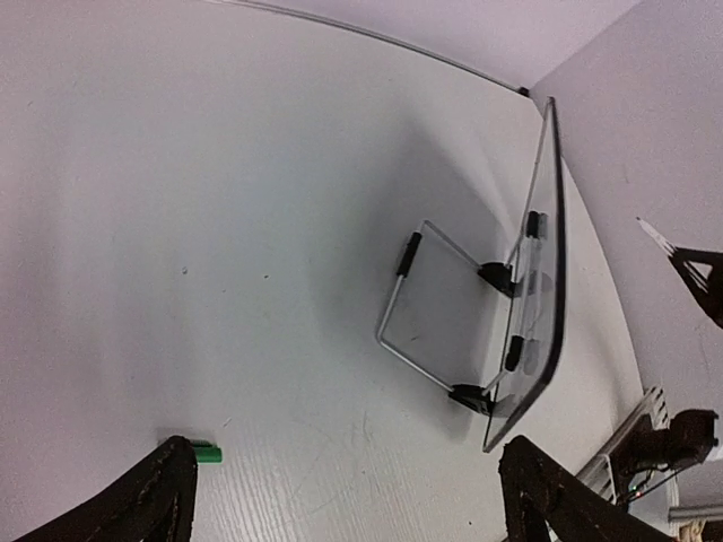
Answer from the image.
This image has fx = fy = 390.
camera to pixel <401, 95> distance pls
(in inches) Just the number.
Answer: 19.9
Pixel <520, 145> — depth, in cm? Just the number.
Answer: 63.9
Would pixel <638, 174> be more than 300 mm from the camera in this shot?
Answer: Yes.
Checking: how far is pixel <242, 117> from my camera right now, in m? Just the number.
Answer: 0.357
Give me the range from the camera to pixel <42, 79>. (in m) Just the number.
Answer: 0.259
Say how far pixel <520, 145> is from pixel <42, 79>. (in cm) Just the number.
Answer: 72.0
